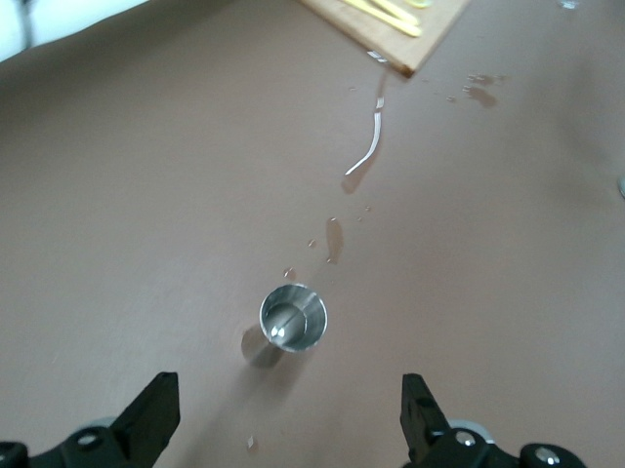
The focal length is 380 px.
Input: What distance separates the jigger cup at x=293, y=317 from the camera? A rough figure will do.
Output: about 278 mm
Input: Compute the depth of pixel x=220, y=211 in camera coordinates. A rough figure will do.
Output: about 399 mm
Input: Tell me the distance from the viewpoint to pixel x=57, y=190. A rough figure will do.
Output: about 355 mm
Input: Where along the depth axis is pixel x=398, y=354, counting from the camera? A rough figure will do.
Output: about 396 mm
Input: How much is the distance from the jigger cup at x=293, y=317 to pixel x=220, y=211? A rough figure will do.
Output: about 171 mm
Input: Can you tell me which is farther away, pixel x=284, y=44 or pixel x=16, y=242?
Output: pixel x=284, y=44
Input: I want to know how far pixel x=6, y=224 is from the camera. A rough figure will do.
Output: about 329 mm
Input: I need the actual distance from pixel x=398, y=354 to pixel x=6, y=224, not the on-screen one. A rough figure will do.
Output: about 388 mm
